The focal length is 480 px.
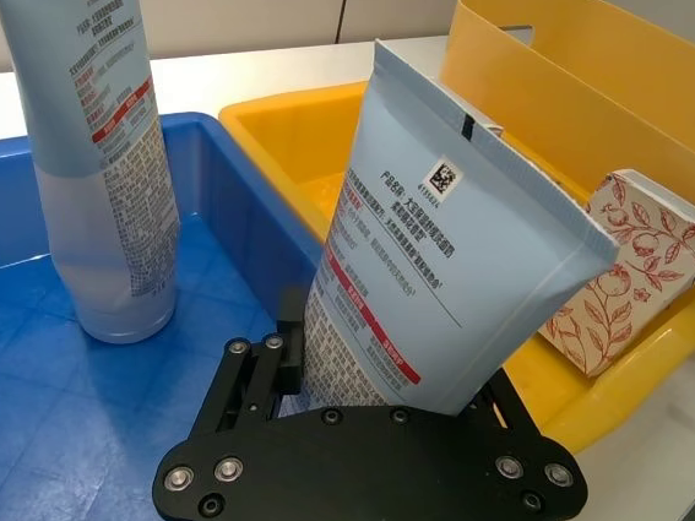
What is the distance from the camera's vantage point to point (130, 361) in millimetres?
225

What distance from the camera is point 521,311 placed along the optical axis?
0.295 ft

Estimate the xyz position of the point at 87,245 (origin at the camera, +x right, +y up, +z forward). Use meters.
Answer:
(-0.096, 0.005, 0.175)

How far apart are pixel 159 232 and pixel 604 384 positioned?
190 millimetres

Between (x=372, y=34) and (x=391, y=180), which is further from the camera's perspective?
(x=372, y=34)

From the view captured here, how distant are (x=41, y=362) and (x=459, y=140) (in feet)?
0.695

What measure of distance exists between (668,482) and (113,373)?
28.6 cm

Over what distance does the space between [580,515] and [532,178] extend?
0.696 ft

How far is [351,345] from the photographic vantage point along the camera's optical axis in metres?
0.131

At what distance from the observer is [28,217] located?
0.762 ft

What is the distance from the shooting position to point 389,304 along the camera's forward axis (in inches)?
4.55

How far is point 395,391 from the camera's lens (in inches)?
4.75

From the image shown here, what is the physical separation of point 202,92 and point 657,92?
39.9cm

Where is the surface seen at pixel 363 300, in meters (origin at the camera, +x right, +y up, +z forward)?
(0.004, -0.010, 0.124)

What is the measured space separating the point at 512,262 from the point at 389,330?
0.128 feet

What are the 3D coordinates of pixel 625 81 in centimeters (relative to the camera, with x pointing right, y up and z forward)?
(25.8, 16.6, 44.4)

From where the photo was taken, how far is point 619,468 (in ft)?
0.831

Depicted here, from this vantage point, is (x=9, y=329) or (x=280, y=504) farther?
(x=9, y=329)

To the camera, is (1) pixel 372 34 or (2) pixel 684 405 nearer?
(2) pixel 684 405

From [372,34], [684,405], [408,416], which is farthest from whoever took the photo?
[372,34]

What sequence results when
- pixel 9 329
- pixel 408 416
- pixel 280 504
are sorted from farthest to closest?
pixel 9 329, pixel 408 416, pixel 280 504

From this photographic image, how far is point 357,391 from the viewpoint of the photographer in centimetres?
13.2

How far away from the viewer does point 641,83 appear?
17.16 inches
